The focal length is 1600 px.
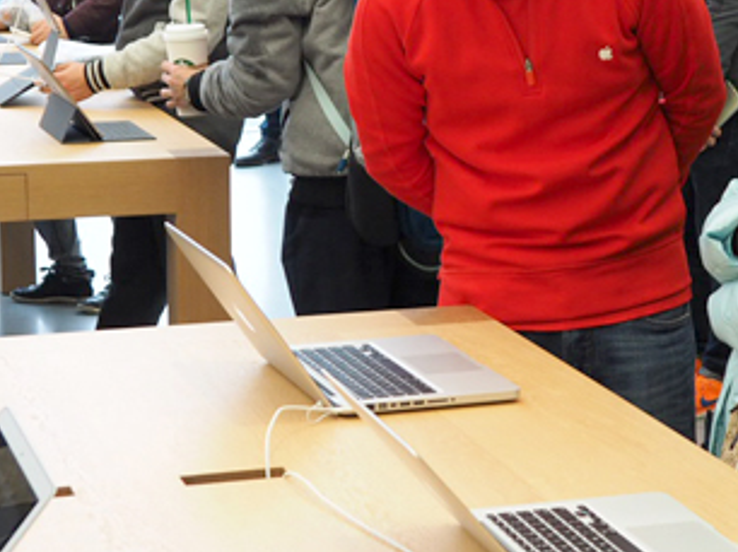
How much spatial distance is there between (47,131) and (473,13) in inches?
69.9

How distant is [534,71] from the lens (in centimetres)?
209

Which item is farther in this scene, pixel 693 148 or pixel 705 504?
pixel 693 148

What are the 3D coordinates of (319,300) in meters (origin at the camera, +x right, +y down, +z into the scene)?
(-0.09, 0.04, 2.83)

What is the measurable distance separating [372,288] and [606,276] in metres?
0.76

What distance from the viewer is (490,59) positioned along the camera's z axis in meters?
2.10

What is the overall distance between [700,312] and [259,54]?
1.91m

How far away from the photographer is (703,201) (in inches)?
158

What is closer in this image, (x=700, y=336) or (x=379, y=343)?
(x=379, y=343)

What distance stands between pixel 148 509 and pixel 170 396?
35cm

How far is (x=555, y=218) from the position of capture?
212cm

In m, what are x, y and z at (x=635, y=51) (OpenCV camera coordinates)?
(0.36, -0.30, 2.13)

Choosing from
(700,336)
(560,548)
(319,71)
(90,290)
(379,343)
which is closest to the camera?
(560,548)

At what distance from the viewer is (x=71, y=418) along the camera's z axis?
1.86 metres

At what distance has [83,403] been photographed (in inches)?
75.2

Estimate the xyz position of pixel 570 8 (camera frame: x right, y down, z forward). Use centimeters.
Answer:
(26, -35, 208)

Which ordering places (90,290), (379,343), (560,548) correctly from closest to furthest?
(560,548) < (379,343) < (90,290)

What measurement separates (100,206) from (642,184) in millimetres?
1518

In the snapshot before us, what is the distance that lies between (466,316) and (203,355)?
1.19ft

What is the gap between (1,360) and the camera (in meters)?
2.09

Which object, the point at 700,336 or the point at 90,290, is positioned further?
the point at 90,290

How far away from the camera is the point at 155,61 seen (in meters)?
3.77

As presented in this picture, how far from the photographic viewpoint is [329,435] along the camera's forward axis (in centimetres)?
179
